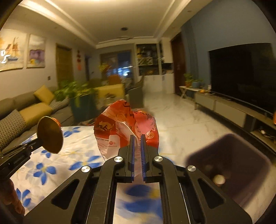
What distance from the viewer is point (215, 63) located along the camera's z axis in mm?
1402

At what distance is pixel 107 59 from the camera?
4538 mm

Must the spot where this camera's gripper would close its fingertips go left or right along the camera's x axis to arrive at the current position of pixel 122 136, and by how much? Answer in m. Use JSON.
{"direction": "left", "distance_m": 0.022}

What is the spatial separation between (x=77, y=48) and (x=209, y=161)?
4.543 metres

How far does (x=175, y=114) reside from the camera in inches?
78.25

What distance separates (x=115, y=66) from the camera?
15.300 feet

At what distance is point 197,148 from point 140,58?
15.034 ft

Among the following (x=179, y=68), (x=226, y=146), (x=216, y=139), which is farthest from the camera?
(x=179, y=68)

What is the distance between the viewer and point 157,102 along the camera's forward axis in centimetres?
299.1

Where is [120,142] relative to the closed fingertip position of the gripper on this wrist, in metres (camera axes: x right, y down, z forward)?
(-0.027, 0.008, 0.024)

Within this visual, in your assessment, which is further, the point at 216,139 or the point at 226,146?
the point at 216,139

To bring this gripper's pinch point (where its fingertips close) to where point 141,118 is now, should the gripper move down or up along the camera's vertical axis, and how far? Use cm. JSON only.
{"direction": "up", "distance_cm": 2.7}

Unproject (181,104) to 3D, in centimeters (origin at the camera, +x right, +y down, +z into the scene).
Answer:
(114.5, -23.2, 261.0)

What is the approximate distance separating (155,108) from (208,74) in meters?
1.513

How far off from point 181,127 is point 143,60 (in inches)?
159.17

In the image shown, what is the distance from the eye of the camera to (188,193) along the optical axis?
4.9cm

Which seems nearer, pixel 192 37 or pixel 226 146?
pixel 226 146

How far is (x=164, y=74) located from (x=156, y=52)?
1.249m

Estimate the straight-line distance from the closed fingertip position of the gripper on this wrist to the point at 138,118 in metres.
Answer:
0.046

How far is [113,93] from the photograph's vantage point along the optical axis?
2060 millimetres

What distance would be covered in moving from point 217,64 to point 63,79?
3.747 m

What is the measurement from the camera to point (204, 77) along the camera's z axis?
2.054m

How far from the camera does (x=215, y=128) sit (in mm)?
1264

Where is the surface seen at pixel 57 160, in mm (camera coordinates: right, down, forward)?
(-257, 153, 244)

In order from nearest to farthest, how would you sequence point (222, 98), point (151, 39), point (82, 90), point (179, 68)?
point (82, 90) < point (222, 98) < point (179, 68) < point (151, 39)

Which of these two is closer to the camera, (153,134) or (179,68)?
(153,134)

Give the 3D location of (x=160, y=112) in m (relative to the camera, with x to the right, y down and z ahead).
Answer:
(0.470, -0.007, 2.204)
